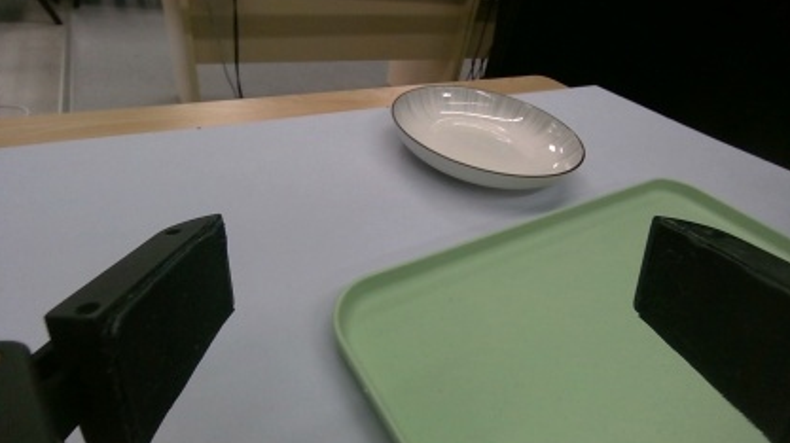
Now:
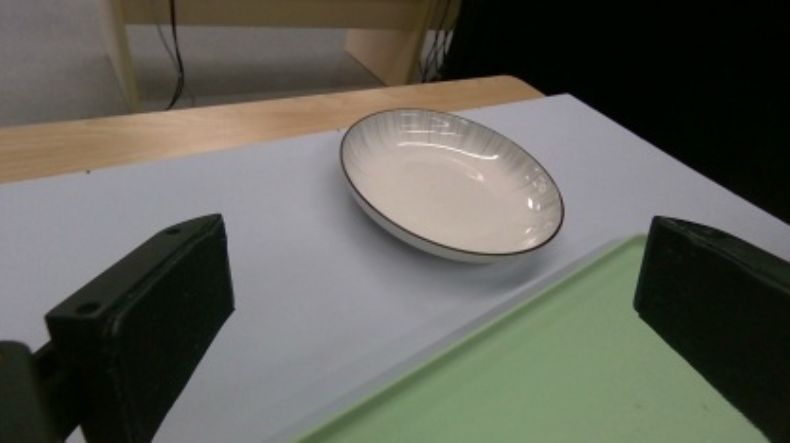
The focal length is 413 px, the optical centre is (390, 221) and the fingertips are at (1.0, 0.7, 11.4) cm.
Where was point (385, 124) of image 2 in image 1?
[427, 96]
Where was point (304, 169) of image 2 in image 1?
[360, 129]
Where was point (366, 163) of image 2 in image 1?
[412, 124]
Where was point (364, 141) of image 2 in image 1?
[410, 107]
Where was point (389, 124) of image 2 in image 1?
[431, 96]
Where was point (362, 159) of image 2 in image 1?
[409, 121]
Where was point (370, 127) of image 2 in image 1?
[415, 98]
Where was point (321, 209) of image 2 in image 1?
[375, 154]
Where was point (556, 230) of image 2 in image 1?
[579, 162]
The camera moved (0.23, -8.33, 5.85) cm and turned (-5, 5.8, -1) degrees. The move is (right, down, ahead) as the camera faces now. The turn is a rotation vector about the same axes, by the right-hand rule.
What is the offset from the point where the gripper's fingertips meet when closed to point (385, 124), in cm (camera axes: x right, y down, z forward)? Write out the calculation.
Match in image 1: (427, 96)
Lens distortion: small
With the camera's turn undone = (427, 96) rotated by (5, -5.8, 1) degrees = (388, 56)
Parallax in y = 56 - 124 = -68 px
Pixels from centre = 56 - 221 = -165 px
Depth = (focal length × move down - pixels from centre × move ahead) / parallax = (413 × (-8.33) - (-165) × 5.85) / (-68) = (-3440.29 - (-965.25)) / (-68) = -2475.04 / (-68) = 36.4 cm
Right of the camera = (x - centre x) × depth / focal length = (385 - 390) × 36.4 / 413 = -0.4 cm
Down from the camera = (y - centre y) × depth / focal length = (124 - 221) × 36.4 / 413 = -8.5 cm
Offset = (right, down, depth) - fingertips = (-0.4, -8.5, 36.4) - (1.0, 0.7, 11.4) = (-1.4, -9.2, 25.0) cm
Would closing now pinch that exact spot? no
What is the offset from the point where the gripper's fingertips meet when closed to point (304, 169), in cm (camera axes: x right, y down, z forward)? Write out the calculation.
Match in image 1: (360, 129)
Lens distortion: small
With the camera's turn undone = (360, 129) rotated by (5, -5.8, 1) degrees = (318, 88)
Parallax in y = 88 - 169 = -81 px
Pixels from centre = 88 - 221 = -133 px
Depth = (focal length × move down - pixels from centre × move ahead) / parallax = (413 × (-8.33) - (-133) × 5.85) / (-81) = (-3440.29 - (-778.05)) / (-81) = -2662.24 / (-81) = 32.9 cm
Right of the camera = (x - centre x) × depth / focal length = (304 - 390) × 32.9 / 413 = -6.9 cm
Down from the camera = (y - centre y) × depth / focal length = (169 - 221) × 32.9 / 413 = -4.1 cm
Offset = (right, down, depth) - fingertips = (-6.9, -4.1, 32.9) - (1.0, 0.7, 11.4) = (-7.9, -4.8, 21.5) cm
Would closing now pinch that exact spot? no
